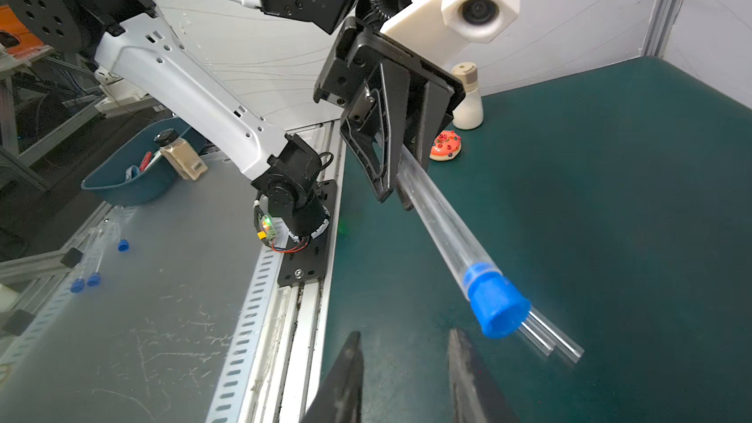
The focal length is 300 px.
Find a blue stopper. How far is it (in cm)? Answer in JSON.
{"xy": [499, 304], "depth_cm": 9.3}
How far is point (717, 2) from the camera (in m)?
0.523
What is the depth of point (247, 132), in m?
0.374
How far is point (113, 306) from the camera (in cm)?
47.4
